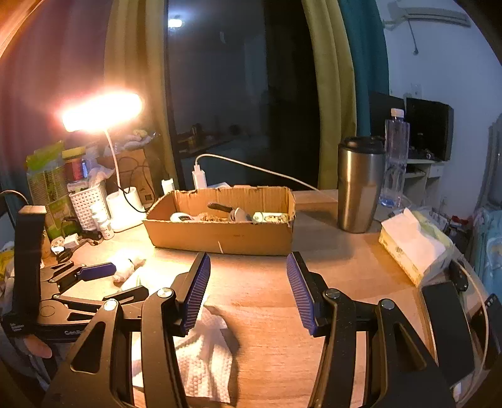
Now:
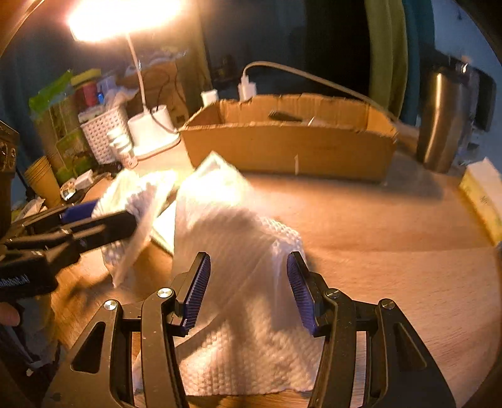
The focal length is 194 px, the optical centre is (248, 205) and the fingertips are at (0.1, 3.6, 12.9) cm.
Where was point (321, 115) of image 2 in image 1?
[250, 200]
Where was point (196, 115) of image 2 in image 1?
[156, 203]
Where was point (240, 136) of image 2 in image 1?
[180, 229]
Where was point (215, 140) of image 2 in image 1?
[165, 230]
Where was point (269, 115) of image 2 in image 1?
[207, 205]
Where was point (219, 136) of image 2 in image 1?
[167, 227]
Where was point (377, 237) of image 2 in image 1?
[272, 297]
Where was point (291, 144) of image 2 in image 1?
[215, 234]
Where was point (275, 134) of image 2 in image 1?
[203, 228]
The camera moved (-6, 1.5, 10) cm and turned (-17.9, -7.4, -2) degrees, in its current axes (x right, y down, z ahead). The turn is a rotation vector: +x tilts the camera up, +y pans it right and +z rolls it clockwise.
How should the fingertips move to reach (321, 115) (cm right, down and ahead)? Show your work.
In image 1: (250, 200)
Lens distortion: too large to triangulate
Depth ≈ 26.6 cm
Right of the camera ≈ 11.6 cm
Down from the camera ≈ -14.2 cm
From the fingertips = (right, down, depth) - fingertips = (11.6, -14.2, 26.6) - (0.1, 3.6, 12.9) = (11.5, -17.8, 13.7) cm
Between the fingers? no
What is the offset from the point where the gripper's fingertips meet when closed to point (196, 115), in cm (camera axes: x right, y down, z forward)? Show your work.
In image 1: (156, 203)
Lens distortion: too large to triangulate
Depth ≈ 25.8 cm
Right of the camera ≈ -7.6 cm
Down from the camera ≈ -13.4 cm
From the fingertips = (right, down, depth) - fingertips = (-7.6, -13.4, 25.8) - (0.1, 3.6, 12.9) = (-7.7, -17.0, 12.9) cm
Between the fingers? no
